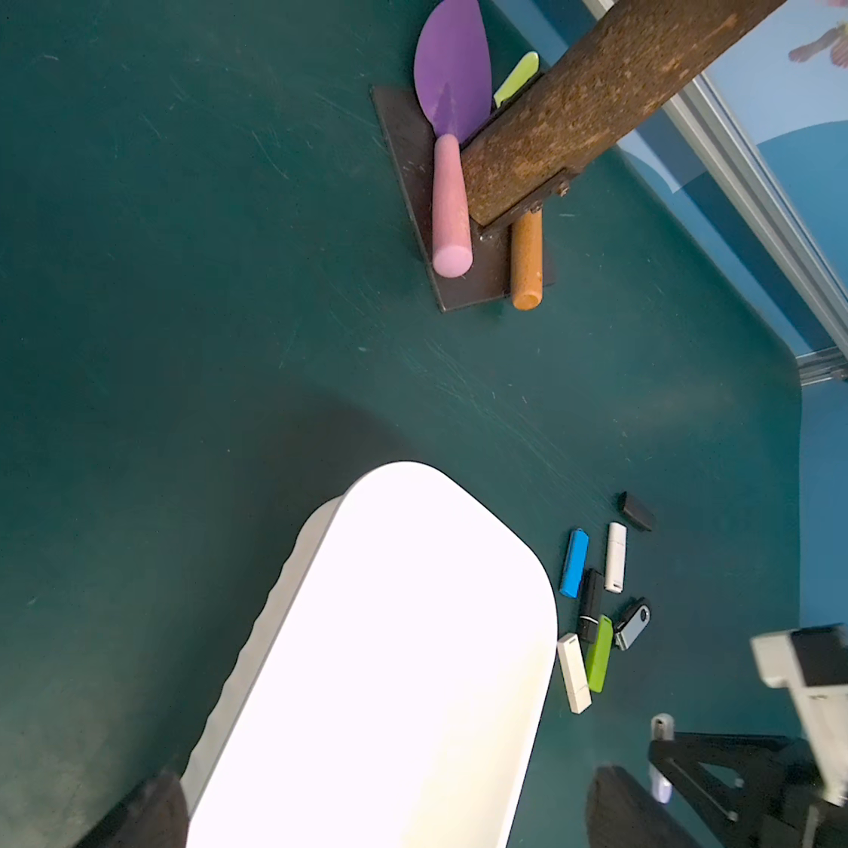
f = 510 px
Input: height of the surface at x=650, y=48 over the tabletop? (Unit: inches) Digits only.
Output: 5.8
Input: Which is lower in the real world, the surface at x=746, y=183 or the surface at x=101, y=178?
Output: surface at x=101, y=178
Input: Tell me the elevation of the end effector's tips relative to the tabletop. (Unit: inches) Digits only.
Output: 7.0
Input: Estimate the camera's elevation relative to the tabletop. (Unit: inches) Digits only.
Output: 10.2
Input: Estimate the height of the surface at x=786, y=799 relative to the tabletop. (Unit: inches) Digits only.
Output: 5.4
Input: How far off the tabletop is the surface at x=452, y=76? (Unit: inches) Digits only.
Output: 0.7
